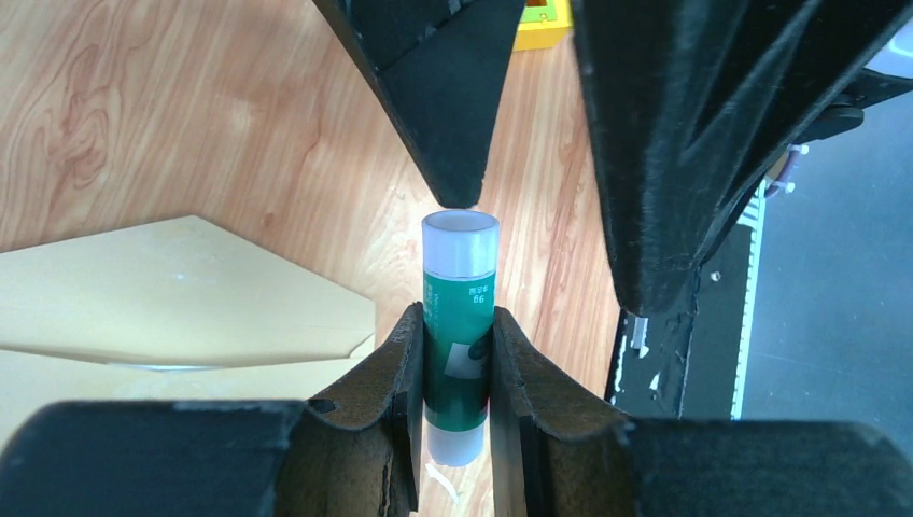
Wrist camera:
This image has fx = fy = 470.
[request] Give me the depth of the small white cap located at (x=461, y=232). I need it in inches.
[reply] The small white cap located at (x=461, y=232) sits about 4.3 inches away.
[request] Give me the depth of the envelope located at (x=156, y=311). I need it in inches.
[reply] The envelope located at (x=156, y=311) sits about 10.1 inches away.
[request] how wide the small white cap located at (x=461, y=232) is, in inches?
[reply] I'd say 0.7 inches.
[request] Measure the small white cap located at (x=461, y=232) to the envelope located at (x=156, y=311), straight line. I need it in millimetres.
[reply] Roughly 228 millimetres.
